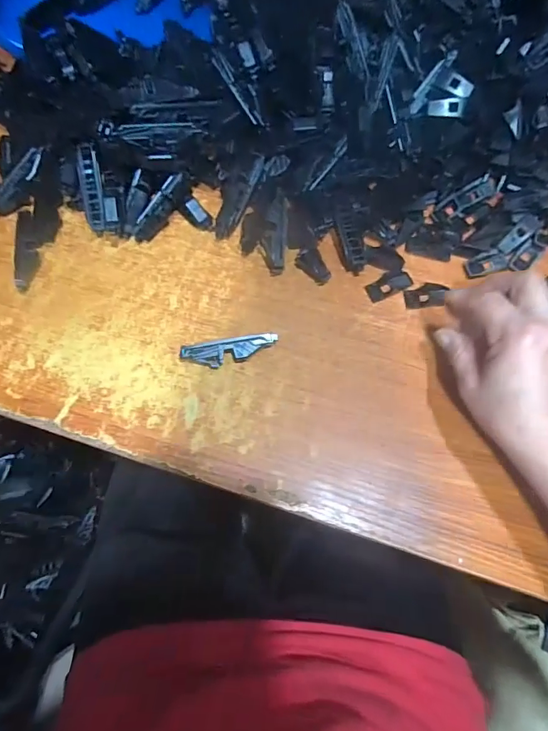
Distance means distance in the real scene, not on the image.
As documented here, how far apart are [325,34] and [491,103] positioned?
16.5cm

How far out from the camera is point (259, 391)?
1.184ft

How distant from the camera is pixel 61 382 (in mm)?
359

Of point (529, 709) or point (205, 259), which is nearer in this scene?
point (205, 259)

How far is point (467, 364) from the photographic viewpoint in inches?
12.44

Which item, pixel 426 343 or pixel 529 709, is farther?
pixel 529 709

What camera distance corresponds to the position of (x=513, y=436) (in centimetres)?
27.8

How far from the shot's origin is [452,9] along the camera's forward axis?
1.404 feet

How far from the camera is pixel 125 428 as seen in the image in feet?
1.137

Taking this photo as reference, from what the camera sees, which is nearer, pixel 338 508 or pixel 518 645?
pixel 338 508

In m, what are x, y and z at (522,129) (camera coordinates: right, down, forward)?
(0.230, -0.219, 0.406)

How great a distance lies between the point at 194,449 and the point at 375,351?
0.175m

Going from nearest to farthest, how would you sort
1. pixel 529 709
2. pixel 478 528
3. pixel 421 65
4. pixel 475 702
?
pixel 478 528, pixel 475 702, pixel 421 65, pixel 529 709

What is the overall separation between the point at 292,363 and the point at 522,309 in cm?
17.5

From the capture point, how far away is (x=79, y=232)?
0.411 meters

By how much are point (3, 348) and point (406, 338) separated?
13.80 inches

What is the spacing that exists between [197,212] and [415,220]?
8.08 inches

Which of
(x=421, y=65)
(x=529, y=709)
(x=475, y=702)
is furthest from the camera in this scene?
(x=529, y=709)

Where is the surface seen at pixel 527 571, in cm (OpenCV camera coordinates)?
(18.7, 15.3, 31.7)

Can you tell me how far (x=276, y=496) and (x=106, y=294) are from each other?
0.761ft

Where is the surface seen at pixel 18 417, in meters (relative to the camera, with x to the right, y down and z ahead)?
(-0.210, 0.043, 0.348)

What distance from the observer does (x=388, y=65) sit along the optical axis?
0.399 meters

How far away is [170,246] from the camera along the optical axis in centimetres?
40.8
